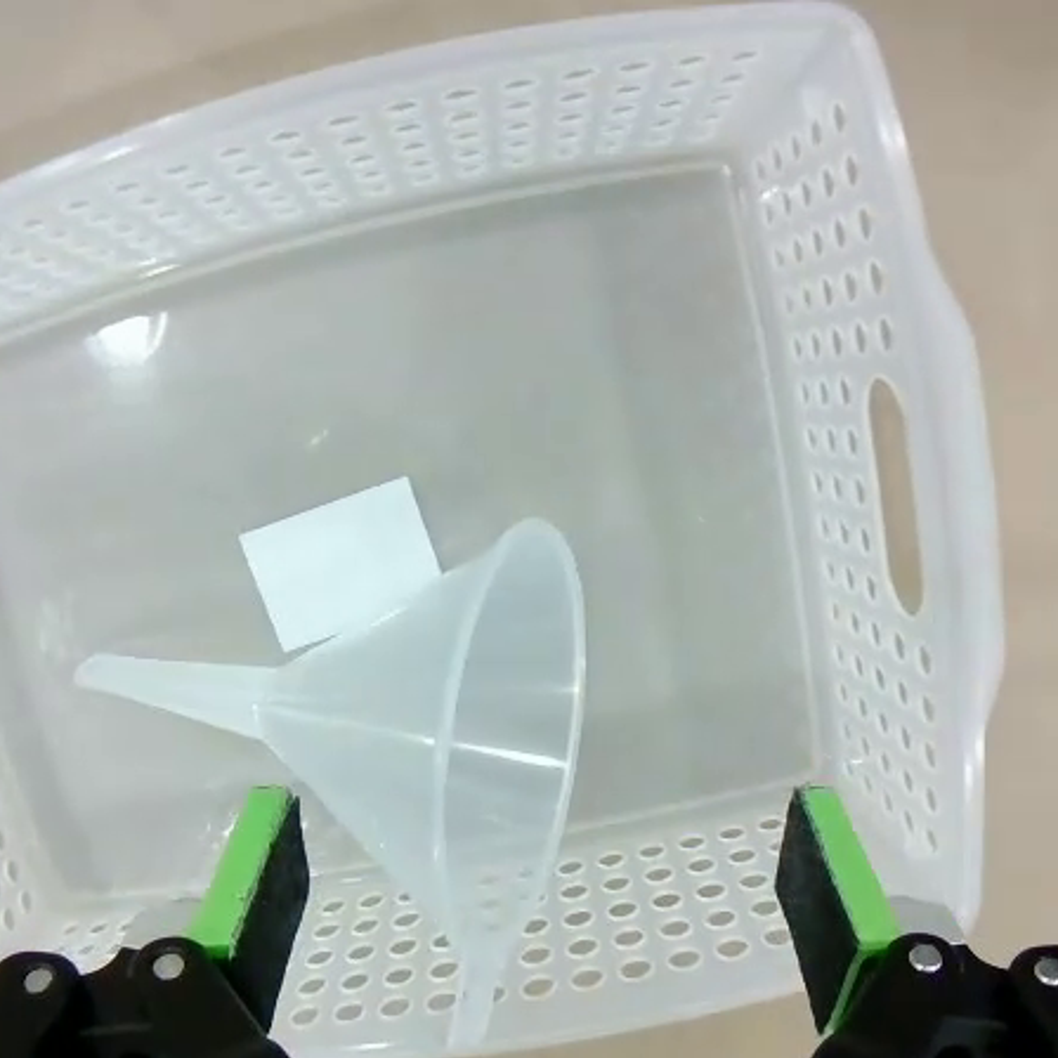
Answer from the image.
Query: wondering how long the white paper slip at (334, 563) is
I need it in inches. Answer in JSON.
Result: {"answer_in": 2.0}
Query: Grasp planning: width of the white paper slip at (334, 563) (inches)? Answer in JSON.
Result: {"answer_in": 1.4}
